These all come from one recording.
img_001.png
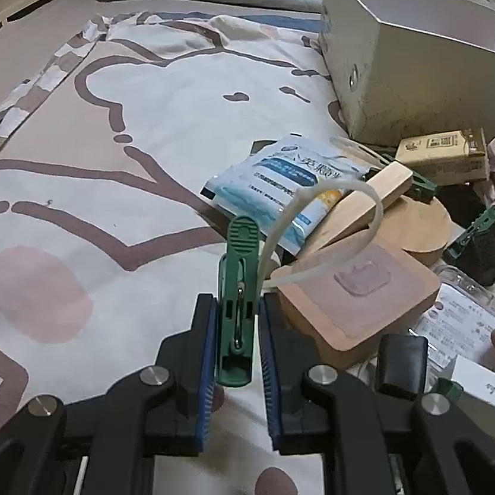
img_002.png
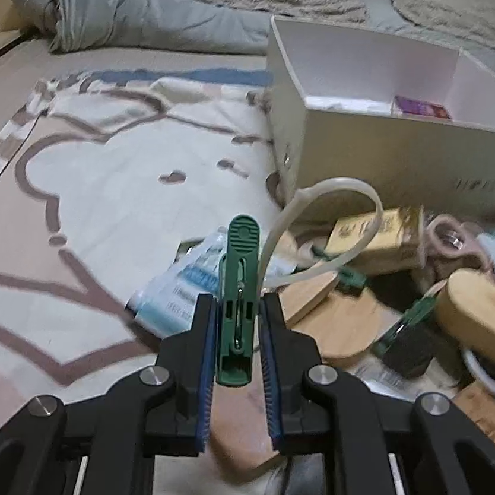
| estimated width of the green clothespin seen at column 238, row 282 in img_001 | 1.2 centimetres |
